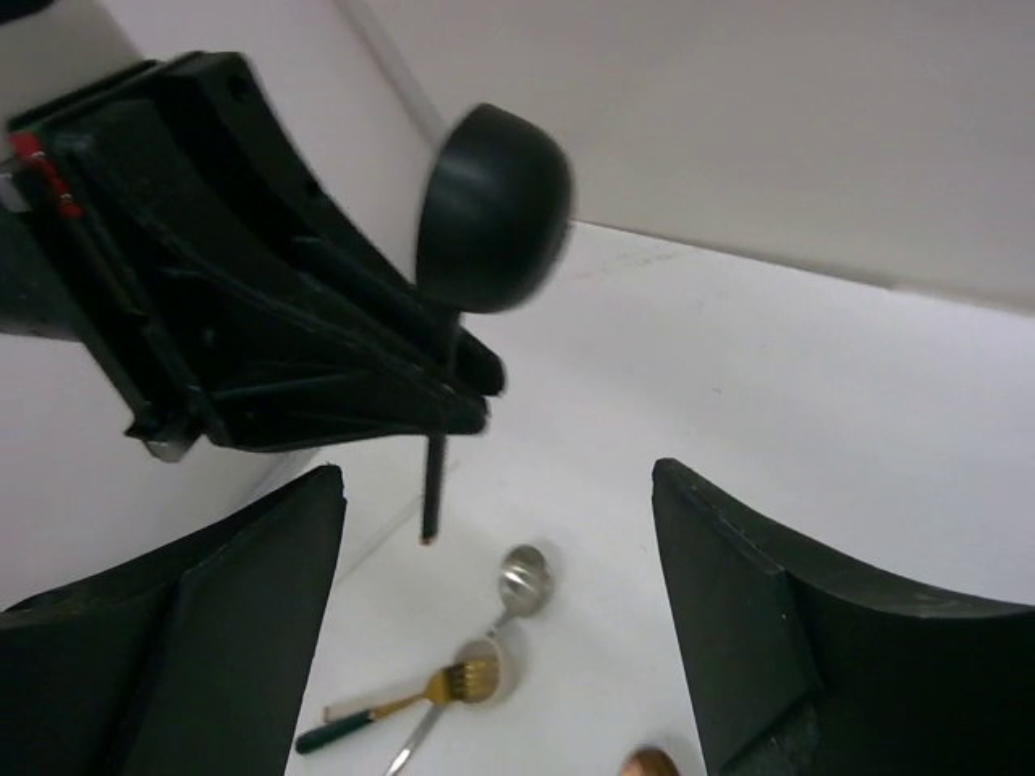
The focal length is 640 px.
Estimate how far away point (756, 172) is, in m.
0.490
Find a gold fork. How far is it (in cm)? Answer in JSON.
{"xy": [473, 679], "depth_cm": 42.7}
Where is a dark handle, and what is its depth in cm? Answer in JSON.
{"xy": [314, 739], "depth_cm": 48.0}
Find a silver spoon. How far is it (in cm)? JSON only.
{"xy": [526, 581], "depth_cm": 46.2}
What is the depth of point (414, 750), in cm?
44.2
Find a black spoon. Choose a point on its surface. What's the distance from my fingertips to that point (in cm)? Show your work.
Where the fingertips would meet: at (498, 475), depth ≈ 14.9 cm
Black spoon: at (497, 198), depth ≈ 13.8 cm
Ahead = object depth - fingertip depth = 13.8 - 14.9 = -1.1 cm
Right of the fingertips ≈ 0.0 cm
Down from the fingertips ≈ -6.1 cm
Distance = √(ahead² + right² + down²) = √((-1.1)² + 0.0² + (-6.1)²) = 6.2 cm
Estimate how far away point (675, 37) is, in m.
0.441
